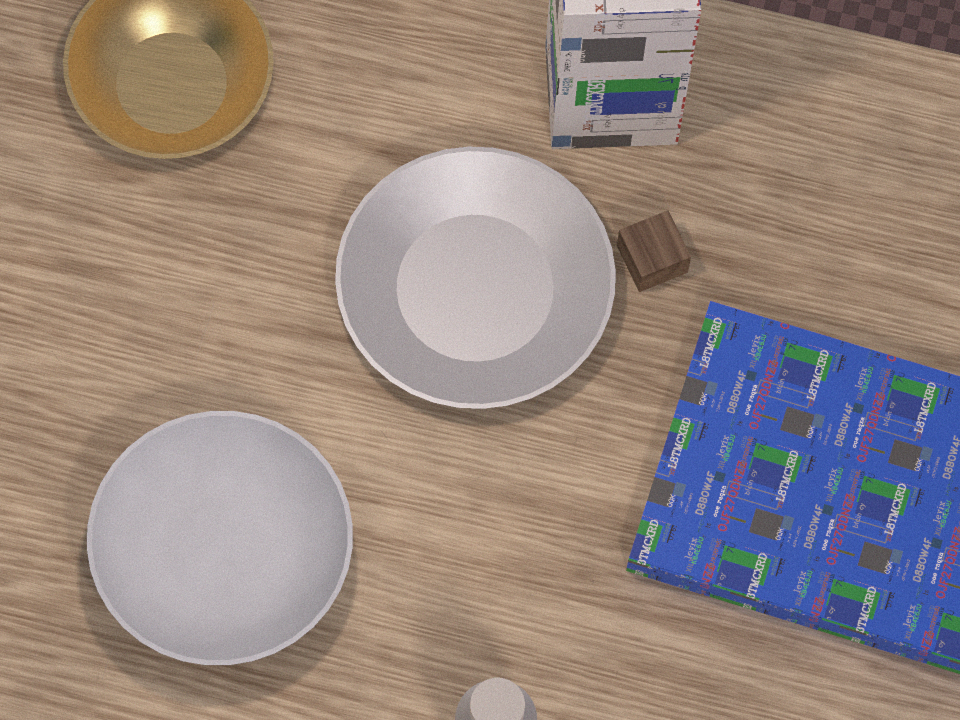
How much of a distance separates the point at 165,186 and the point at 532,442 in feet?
0.90

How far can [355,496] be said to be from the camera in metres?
2.16

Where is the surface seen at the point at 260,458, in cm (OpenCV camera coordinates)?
(-12.9, 5.8, 215.1)

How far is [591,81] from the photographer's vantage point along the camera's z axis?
2141mm

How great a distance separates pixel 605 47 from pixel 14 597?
0.47 m

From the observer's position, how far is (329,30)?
7.413 feet

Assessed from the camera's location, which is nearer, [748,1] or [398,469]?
[398,469]

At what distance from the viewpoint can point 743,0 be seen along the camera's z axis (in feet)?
9.96

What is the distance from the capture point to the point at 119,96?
7.342 ft

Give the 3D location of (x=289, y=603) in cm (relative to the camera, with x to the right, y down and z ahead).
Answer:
(-11.0, 14.1, 212.7)

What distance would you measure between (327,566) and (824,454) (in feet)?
0.98

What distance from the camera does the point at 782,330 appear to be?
85.57 inches

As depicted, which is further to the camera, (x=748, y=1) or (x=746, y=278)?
(x=748, y=1)

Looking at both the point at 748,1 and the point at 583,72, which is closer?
the point at 583,72

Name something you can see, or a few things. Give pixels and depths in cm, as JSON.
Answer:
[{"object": "block", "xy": [653, 251], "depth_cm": 218.6}]

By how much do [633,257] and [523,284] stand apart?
0.07 meters

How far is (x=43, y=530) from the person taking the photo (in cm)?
214.9

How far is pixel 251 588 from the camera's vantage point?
7.004ft
